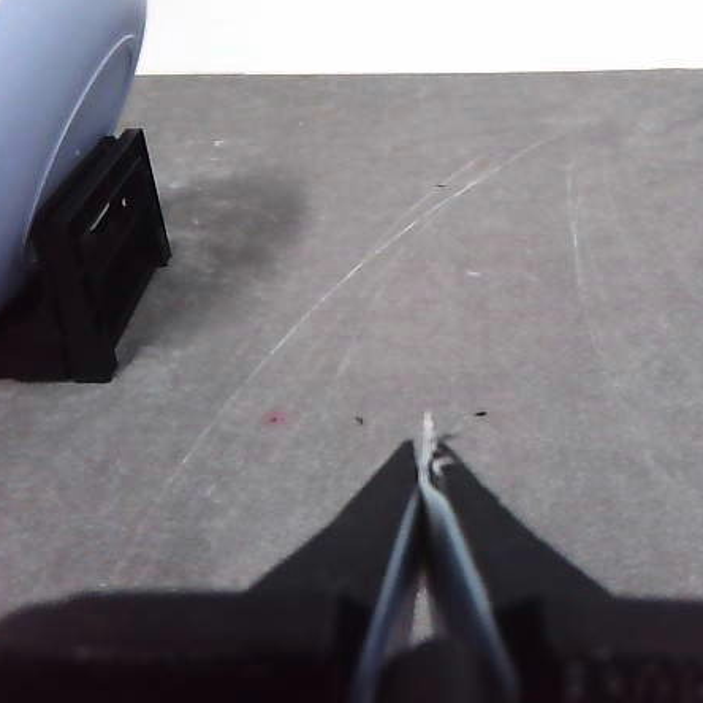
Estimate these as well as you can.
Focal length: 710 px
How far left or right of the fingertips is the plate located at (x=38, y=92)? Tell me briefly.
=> Just about 5.3 in to the left.
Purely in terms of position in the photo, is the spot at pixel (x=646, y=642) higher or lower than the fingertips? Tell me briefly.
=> The spot at pixel (x=646, y=642) is lower in the photo.
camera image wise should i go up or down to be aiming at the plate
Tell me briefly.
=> Up.
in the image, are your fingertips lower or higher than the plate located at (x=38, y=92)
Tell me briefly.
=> In the image, the fingertips appear lower than the plate located at (x=38, y=92).
